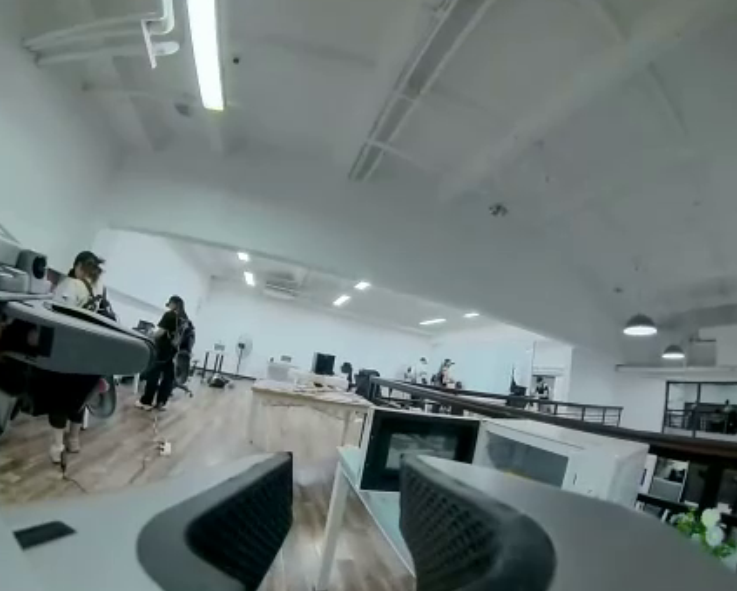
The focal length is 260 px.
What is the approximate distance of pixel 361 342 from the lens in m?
6.118

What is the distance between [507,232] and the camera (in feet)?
12.427

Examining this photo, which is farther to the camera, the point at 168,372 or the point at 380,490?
the point at 168,372

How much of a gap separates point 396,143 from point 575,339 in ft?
15.058

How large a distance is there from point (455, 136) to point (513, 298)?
2471 mm

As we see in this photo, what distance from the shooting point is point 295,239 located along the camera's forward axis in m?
2.926

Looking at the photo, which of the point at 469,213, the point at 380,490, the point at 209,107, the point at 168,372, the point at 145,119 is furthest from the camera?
the point at 469,213

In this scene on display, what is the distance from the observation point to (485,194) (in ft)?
10.863

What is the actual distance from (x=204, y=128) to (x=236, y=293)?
3.724 meters

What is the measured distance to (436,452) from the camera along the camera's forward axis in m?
0.698

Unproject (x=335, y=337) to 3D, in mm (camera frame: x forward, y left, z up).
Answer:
(5977, 763, -966)

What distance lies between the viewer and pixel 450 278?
11.525 feet

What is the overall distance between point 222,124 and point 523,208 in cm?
390.3

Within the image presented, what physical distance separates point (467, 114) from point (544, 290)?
305.7 centimetres

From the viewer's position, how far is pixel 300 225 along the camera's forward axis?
295.7cm

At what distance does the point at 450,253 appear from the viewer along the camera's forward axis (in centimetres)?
352.8

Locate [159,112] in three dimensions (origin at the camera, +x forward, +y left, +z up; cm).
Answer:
(208.1, 218.5, 207.1)

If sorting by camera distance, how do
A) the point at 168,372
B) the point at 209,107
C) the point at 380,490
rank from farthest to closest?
the point at 168,372
the point at 209,107
the point at 380,490

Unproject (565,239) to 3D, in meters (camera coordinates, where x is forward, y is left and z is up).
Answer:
(3.717, -3.123, 0.940)

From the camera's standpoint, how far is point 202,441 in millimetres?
2161

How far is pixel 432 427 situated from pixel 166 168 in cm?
372.2

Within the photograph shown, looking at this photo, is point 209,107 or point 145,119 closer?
point 209,107

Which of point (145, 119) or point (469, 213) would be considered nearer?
point (145, 119)
